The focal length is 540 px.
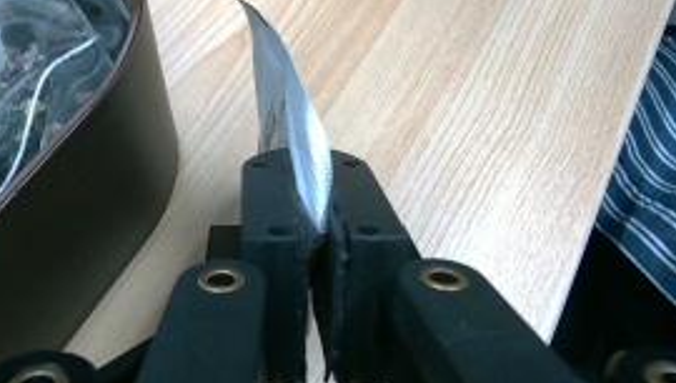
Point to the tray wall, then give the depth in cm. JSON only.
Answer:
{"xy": [58, 221], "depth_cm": 9.8}

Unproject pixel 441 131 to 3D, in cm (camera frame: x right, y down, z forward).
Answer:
(3.1, -1.8, 17.4)

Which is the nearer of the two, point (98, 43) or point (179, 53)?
point (98, 43)

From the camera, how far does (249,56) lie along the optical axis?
0.583 ft

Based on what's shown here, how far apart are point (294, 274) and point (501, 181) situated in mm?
102

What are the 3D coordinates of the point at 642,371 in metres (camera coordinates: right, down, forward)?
(0.033, 0.020, 0.064)

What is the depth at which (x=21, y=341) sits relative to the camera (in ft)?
0.35

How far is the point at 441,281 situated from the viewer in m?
0.08

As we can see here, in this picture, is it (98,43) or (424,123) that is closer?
(98,43)

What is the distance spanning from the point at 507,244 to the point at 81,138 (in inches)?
4.61

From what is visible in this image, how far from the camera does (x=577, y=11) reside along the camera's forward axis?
0.20m

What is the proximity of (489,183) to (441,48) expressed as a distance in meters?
0.05

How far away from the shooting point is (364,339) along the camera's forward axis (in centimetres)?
8.7

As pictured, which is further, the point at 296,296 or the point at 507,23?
the point at 507,23

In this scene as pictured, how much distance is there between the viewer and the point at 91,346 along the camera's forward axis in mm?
130

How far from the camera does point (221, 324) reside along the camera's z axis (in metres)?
0.07

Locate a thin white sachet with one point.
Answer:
(281,98)

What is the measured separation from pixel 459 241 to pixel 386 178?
2.7 cm

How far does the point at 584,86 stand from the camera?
0.19 metres
